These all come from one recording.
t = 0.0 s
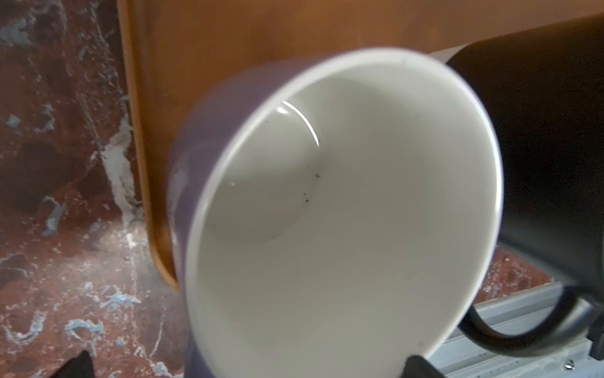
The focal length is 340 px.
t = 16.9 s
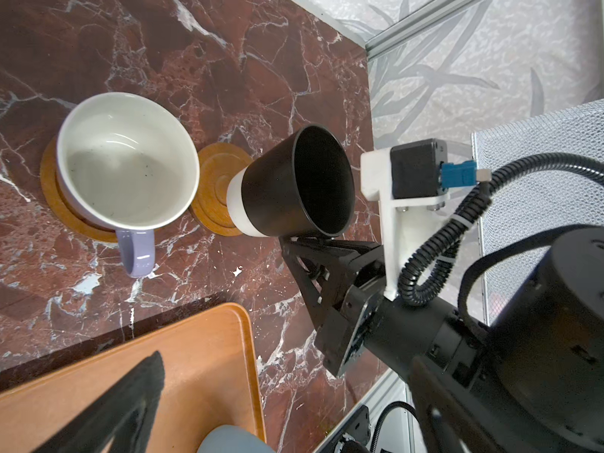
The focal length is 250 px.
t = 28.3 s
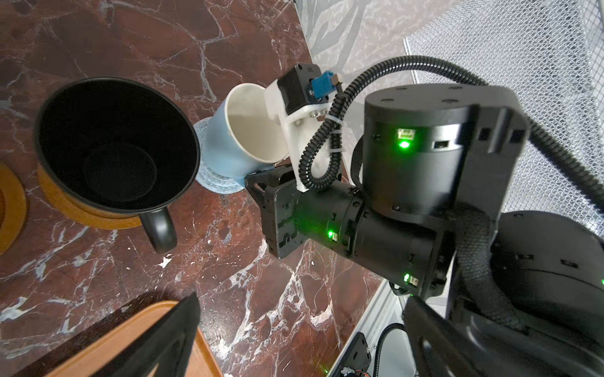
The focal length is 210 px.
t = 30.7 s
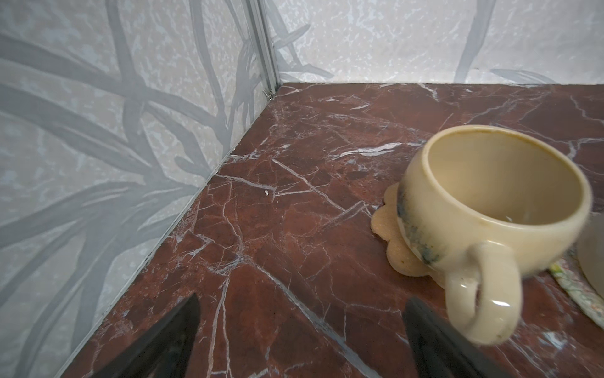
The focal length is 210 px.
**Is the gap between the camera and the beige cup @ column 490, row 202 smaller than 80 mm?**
No.

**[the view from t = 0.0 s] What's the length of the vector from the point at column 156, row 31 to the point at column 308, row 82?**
~91 mm.

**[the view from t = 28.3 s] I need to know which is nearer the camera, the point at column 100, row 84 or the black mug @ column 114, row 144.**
The point at column 100, row 84.

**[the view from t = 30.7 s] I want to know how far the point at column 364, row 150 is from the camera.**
~305 mm.

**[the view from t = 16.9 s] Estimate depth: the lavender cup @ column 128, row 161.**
~236 mm.

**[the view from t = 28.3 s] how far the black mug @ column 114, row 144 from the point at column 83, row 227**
~80 mm.

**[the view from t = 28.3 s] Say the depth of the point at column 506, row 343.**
~95 mm.

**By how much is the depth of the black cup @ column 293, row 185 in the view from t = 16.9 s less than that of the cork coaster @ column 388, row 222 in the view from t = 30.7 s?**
31 mm.

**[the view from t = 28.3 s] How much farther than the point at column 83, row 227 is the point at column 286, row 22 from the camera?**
~245 mm.

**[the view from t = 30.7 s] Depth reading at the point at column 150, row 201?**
~306 mm.

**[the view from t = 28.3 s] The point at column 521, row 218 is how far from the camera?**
~128 mm.

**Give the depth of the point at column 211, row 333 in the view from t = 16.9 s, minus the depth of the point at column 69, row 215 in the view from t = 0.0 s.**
170 mm.

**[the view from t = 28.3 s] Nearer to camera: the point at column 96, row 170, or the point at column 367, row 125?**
The point at column 367, row 125.

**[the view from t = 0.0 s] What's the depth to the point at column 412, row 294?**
~114 mm.

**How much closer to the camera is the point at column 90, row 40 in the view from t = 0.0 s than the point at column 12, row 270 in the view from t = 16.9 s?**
66 mm.

